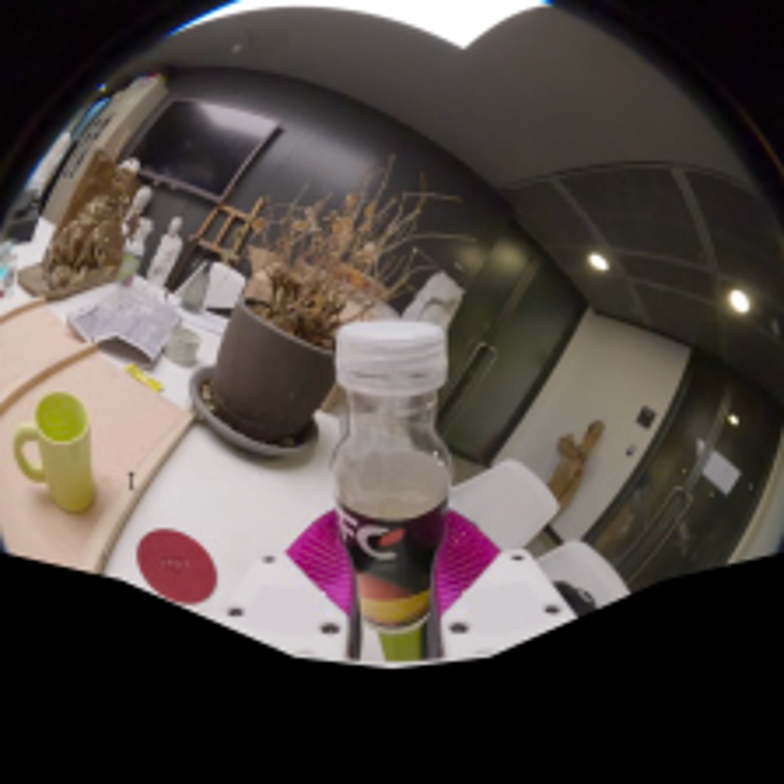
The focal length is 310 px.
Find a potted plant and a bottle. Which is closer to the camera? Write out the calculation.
Potted plant: at (316, 271), depth ≈ 49.1 cm
Bottle: at (390, 467), depth ≈ 9.5 cm
Compare the depths: 9.5 < 49.1
Answer: bottle
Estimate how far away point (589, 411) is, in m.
3.140
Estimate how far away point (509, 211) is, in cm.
259.3
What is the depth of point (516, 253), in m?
2.956
